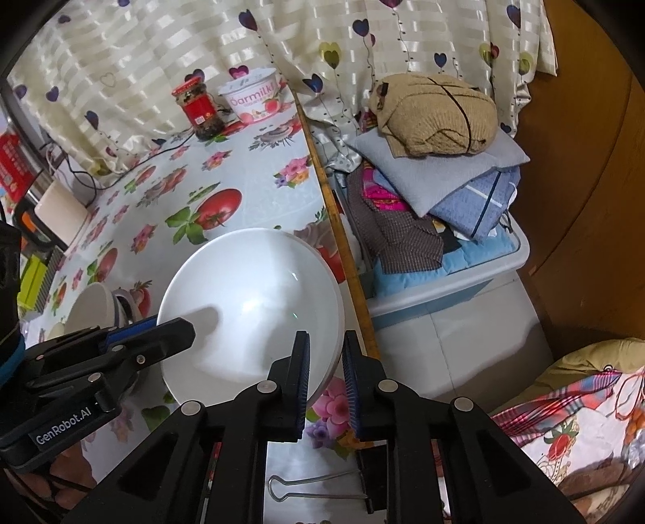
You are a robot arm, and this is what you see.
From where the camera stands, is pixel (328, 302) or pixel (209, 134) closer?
pixel (328, 302)
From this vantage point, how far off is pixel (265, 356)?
6.1 in
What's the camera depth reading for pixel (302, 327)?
6.1 in
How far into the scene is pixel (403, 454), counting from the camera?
1.9 in
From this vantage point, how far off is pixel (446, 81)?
15.2 in
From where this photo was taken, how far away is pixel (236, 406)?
2.6 in
